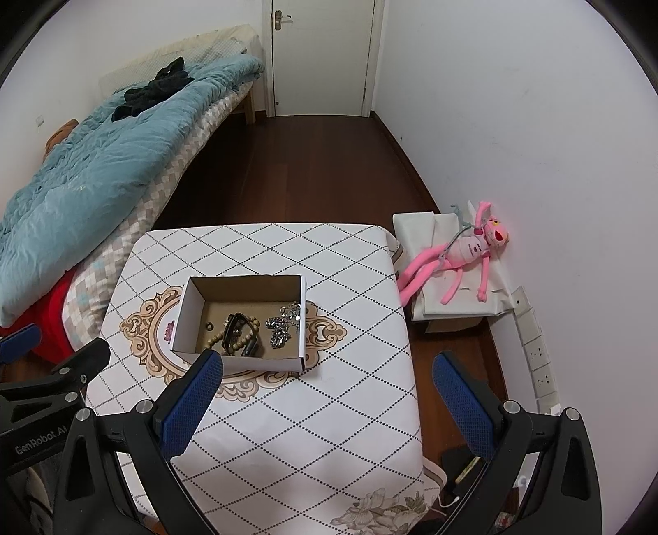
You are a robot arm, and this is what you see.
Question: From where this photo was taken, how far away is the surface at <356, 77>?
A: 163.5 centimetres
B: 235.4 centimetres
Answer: A

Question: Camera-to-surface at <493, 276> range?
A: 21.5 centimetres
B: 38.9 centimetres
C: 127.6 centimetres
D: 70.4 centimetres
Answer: D

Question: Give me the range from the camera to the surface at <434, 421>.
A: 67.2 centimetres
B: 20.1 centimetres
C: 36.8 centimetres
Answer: A

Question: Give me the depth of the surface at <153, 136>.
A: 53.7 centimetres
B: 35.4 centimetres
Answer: A

